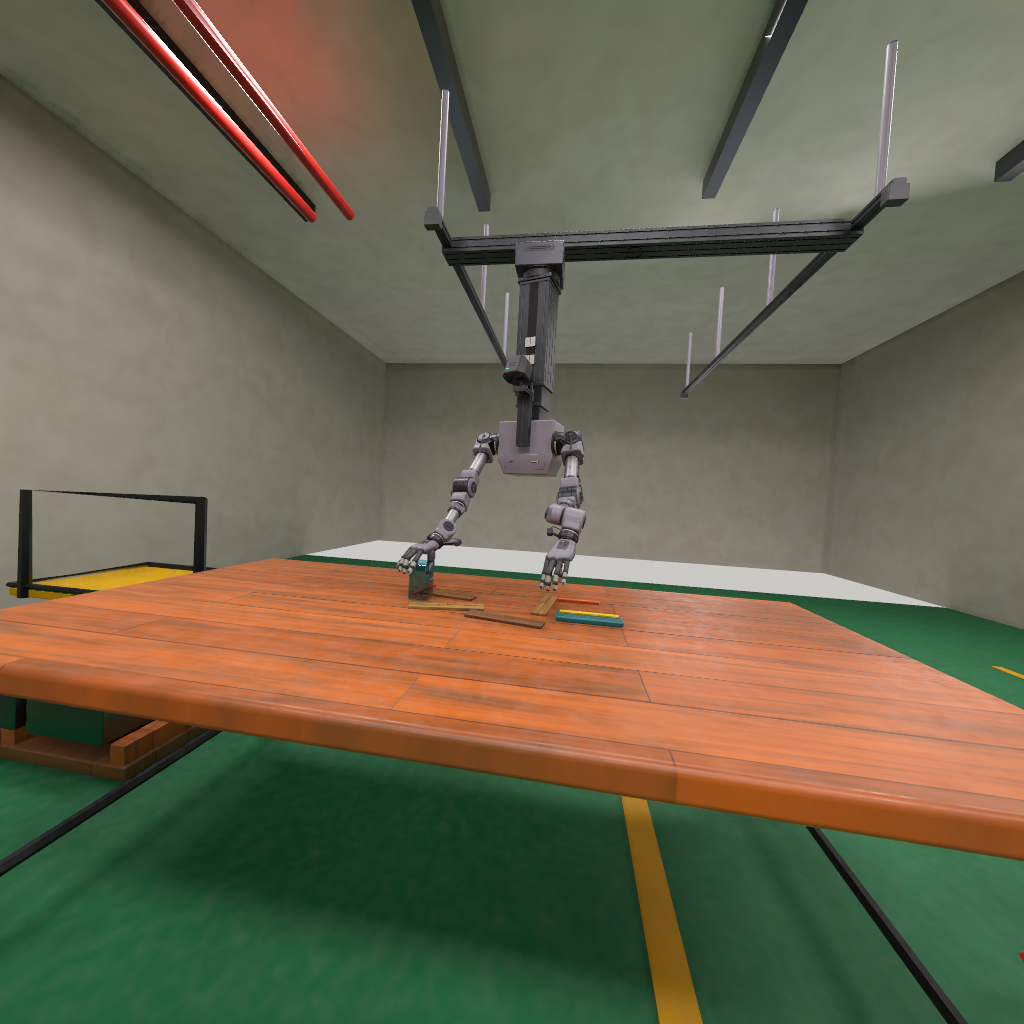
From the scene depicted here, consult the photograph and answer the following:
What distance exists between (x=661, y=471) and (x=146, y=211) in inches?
346.43

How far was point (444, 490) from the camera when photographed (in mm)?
9409

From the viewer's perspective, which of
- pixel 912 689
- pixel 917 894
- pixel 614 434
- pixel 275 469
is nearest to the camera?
pixel 912 689

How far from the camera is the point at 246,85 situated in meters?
2.556

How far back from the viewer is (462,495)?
168.8cm

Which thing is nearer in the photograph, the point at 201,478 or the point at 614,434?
the point at 201,478

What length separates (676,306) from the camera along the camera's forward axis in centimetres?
611.9

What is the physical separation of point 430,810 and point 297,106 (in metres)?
5.042

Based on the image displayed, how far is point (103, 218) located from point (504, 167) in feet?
12.933

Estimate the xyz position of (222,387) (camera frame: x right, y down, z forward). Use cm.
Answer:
(-385.3, -165.7, 520.1)

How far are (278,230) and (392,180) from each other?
188.7 centimetres

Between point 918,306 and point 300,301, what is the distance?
9.560 metres

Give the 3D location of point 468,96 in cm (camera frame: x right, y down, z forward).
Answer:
(-34.3, -327.6, 308.1)

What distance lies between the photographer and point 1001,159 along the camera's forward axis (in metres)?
3.349

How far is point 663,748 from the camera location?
1.928ft

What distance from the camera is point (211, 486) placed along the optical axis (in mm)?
5127

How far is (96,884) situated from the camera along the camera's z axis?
115.3 centimetres

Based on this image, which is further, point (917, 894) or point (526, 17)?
point (526, 17)

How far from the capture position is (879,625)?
4.420 metres

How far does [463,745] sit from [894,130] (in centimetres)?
534.4

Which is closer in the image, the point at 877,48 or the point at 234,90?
the point at 877,48

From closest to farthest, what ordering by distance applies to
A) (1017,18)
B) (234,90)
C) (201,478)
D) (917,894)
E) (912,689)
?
(912,689) < (917,894) < (1017,18) < (234,90) < (201,478)

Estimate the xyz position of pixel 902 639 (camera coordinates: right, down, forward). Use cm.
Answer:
(394.4, 128.8, 394.7)
